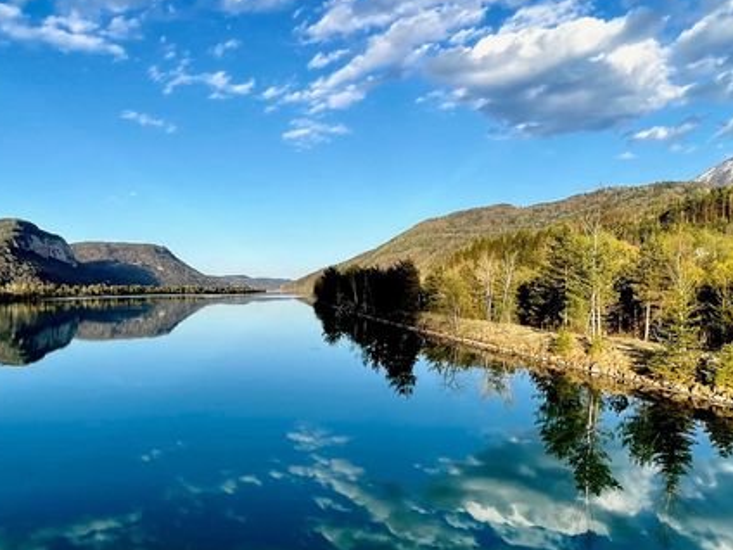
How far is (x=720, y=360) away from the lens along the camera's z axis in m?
43.7

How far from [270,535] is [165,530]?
11.0 feet

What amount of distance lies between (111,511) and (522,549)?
532 inches

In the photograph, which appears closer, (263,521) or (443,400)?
(263,521)

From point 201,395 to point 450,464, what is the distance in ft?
75.2

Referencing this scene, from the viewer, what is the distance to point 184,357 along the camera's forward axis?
67820 mm

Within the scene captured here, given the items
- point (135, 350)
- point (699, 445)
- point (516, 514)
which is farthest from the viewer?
point (135, 350)

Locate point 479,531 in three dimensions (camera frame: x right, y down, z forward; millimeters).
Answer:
(3579, 8351, 19581)

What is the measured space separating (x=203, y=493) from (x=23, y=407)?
22.7 metres

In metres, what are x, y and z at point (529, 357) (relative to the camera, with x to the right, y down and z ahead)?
(17.52, 9.03, 66.24)

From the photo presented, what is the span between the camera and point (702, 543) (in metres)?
20.2

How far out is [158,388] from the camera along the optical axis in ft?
151

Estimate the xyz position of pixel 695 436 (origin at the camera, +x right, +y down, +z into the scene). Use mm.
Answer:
(17650, 8787, 33691)

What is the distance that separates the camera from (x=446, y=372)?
56.5 metres

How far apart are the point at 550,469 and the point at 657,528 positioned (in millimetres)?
6418

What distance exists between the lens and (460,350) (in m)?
74.5

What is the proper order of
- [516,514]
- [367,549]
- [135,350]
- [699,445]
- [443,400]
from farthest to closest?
[135,350], [443,400], [699,445], [516,514], [367,549]

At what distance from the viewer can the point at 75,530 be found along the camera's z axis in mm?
17809

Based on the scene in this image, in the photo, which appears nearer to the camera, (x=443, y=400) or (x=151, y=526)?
(x=151, y=526)

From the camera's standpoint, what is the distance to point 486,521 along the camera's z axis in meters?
20.6

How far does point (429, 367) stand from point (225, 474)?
37.8 meters

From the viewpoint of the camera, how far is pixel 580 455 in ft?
97.8
